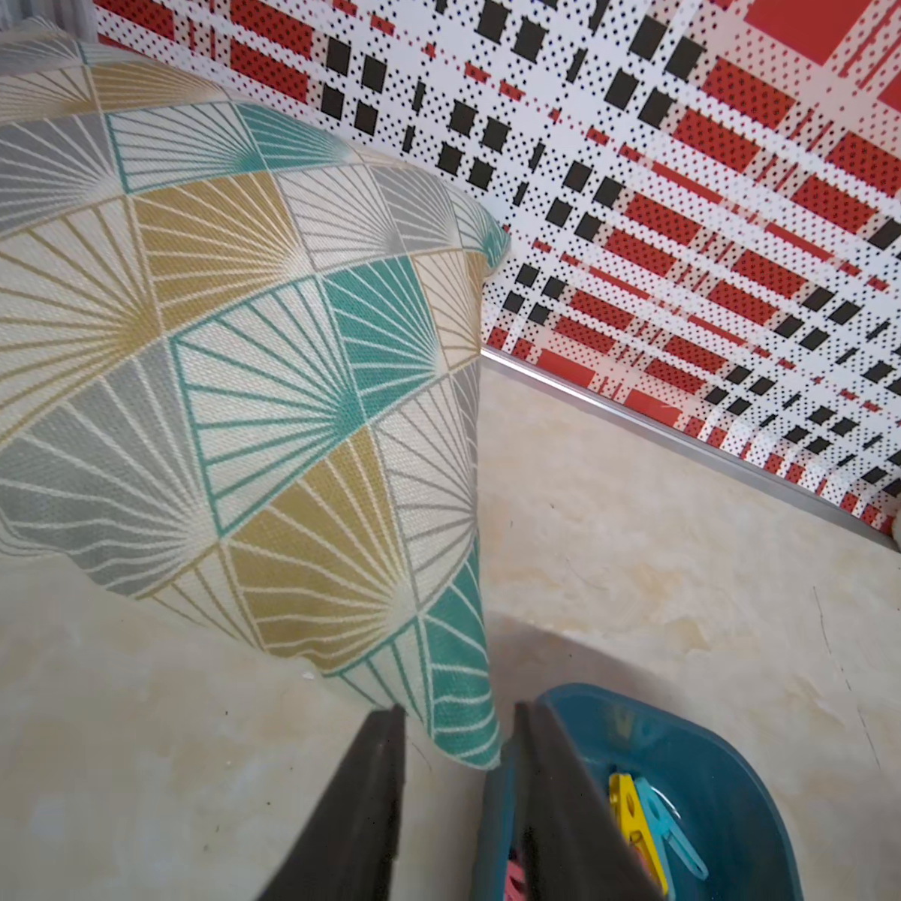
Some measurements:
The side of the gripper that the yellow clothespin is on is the right.
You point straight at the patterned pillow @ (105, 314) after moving 13 cm left and 4 cm up.
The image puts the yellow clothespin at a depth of 31 cm.
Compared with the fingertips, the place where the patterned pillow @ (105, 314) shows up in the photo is higher.
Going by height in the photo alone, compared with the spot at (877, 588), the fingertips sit lower.
